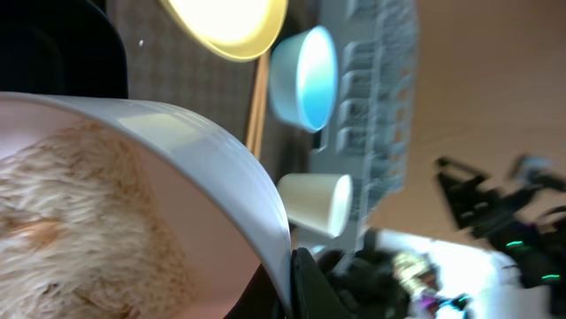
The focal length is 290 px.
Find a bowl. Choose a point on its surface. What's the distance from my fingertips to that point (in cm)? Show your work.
Where the fingertips would meet: pixel (282, 261), depth ≈ 9.5 cm
Bowl: pixel (297, 98), depth ≈ 30.6 cm
Ahead = object depth − fingertip depth = 30.6 − 9.5 = 21.1 cm
Right of the fingertips ≈ 1.4 cm
Down from the fingertips ≈ -9.9 cm
Distance = √(ahead² + right² + down²) = √(21.1² + 1.4² + (-9.9)²) = 23.3 cm
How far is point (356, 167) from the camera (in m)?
0.411
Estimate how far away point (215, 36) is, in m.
0.249
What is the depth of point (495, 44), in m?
0.849
